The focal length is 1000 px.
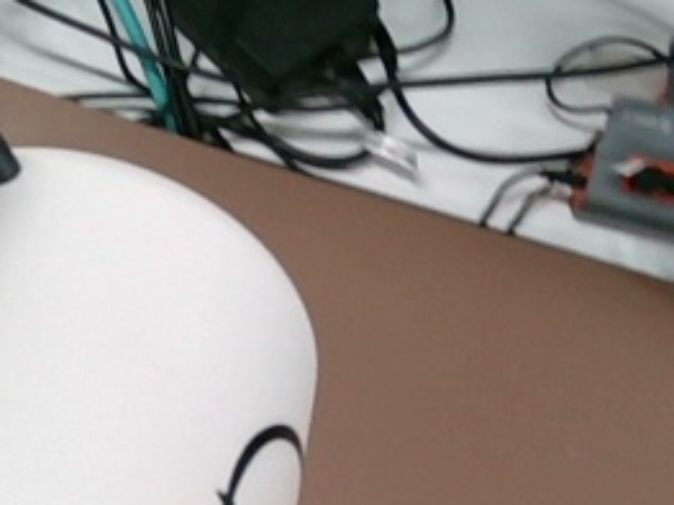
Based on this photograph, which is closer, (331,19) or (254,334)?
(254,334)

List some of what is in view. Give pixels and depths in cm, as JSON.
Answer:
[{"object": "cup", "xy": [24, 452], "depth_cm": 11.8}]

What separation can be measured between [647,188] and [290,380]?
15.93 inches

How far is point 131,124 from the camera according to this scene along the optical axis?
52.4 cm

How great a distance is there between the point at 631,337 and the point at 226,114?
9.60 inches

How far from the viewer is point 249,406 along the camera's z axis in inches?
5.71

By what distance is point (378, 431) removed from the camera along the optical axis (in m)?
0.474

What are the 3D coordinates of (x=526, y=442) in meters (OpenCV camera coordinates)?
(0.093, 0.093, 0.483)

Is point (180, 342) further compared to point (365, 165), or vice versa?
point (365, 165)

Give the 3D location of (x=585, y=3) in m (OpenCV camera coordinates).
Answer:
(0.153, -0.152, 0.628)

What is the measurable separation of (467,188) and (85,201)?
422 mm

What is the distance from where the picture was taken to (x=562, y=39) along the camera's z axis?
61.1 cm

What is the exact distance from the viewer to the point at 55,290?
13.5 cm

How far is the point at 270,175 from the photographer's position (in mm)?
526

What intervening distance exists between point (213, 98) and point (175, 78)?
2.4cm

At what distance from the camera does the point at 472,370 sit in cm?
49.5

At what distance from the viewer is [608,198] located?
0.534 metres
